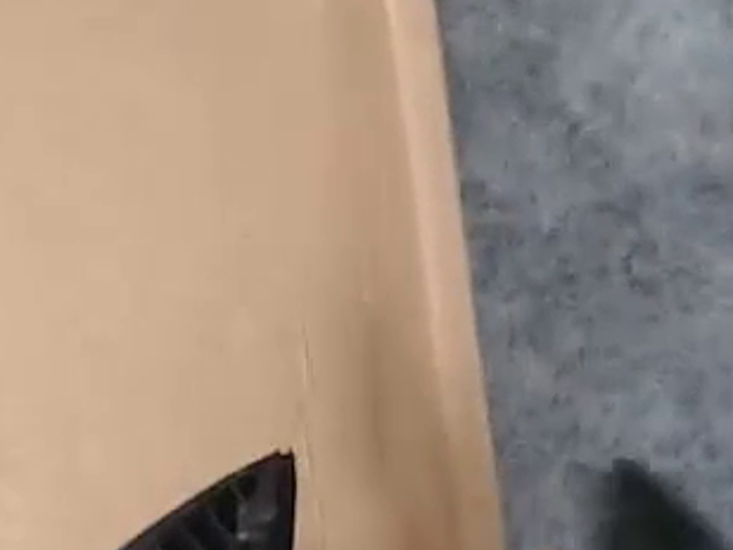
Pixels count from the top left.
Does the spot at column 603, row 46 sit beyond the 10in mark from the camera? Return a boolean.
False
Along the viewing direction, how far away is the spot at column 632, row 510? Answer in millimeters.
121mm.
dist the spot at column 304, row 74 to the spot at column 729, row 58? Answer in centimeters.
6.8cm.
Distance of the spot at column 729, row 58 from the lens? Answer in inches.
6.7in.
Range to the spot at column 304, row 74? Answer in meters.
0.167m.
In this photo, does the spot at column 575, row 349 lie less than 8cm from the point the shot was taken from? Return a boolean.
False
